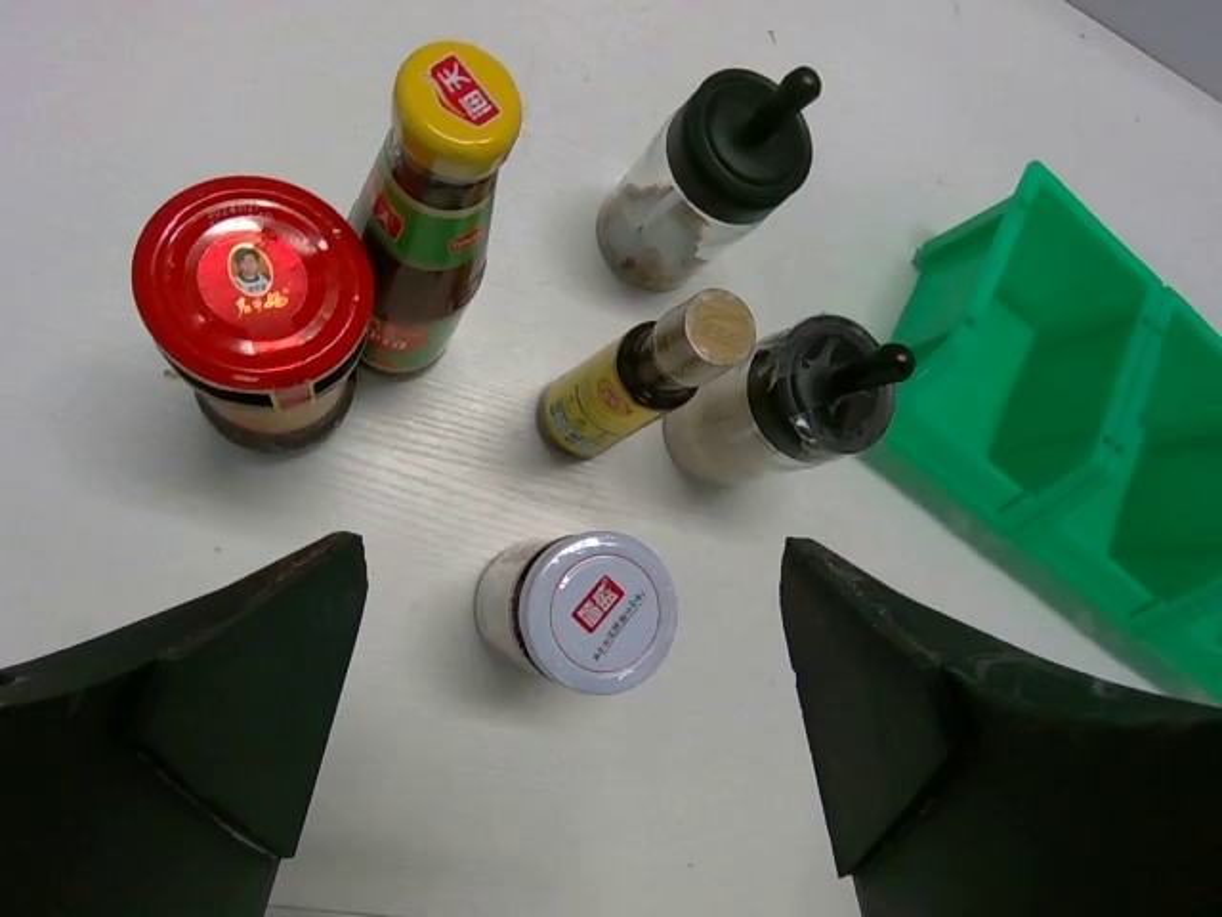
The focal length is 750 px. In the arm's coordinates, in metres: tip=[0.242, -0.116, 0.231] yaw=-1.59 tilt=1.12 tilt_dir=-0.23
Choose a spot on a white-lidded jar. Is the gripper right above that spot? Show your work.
White-lidded jar: at (579, 610)
Spot straight below the gripper: (401, 585)
Gap right in the image: about 0.051 m
Gap up in the image: about -0.012 m
Image right, in the arm's axes = (cos(yaw), sin(yaw)) = (cos(-1.59), sin(-1.59)) = (-0.019, -1.000)
Image up, in the arm's axes = (-sin(yaw), cos(yaw)) = (1.000, -0.019)
Move = gap right * image right + gap up * image up = 0.051 * (-0.019, -1.000) + (-0.012) * (1.000, -0.019) = (-0.013, -0.051) m
New position = tip + move = (0.242, -0.116) + (-0.013, -0.051) = (0.229, -0.167) m
Length of the move = sqrt((-0.013)^2 + (-0.051)^2) = 0.053 m
Lined up (within 0.02 m)? 0.053 >= 0.02, so no
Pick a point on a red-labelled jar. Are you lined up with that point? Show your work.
Red-labelled jar: at (252, 277)
Spot straight below the gripper: (401, 585)
Gap right in the image: about -0.067 m
Gap up in the image: about 0.083 m
Image right, in the arm's axes = (cos(yaw), sin(yaw)) = (cos(-1.59), sin(-1.59)) = (-0.019, -1.000)
Image up, in the arm's axes = (-sin(yaw), cos(yaw)) = (1.000, -0.019)
Move = gap right * image right + gap up * image up = -0.067 * (-0.019, -1.000) + 0.083 * (1.000, -0.019) = (0.084, 0.065) m
New position = tip + move = (0.242, -0.116) + (0.084, 0.065) = (0.326, -0.051) m
Length of the move = sqrt(0.084^2 + 0.065^2) = 0.106 m
Lined up (within 0.02 m)? 0.106 >= 0.02, so no
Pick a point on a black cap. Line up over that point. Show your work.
Black cap: at (739, 151)
Spot straight below the gripper: (401, 585)
Gap right in the image: about 0.115 m
Gap up in the image: about 0.179 m
Image right, in the arm's axes = (cos(yaw), sin(yaw)) = (cos(-1.59), sin(-1.59)) = (-0.019, -1.000)
Image up, in the arm's axes = (-sin(yaw), cos(yaw)) = (1.000, -0.019)
Move = gap right * image right + gap up * image up = 0.115 * (-0.019, -1.000) + 0.179 * (1.000, -0.019) = (0.177, -0.118) m
New position = tip + move = (0.242, -0.116) + (0.177, -0.118) = (0.419, -0.234) m
Length of the move = sqrt(0.177^2 + (-0.118)^2) = 0.213 m
Lined up before moving (within 0.02 m)? 0.213 >= 0.02, so no
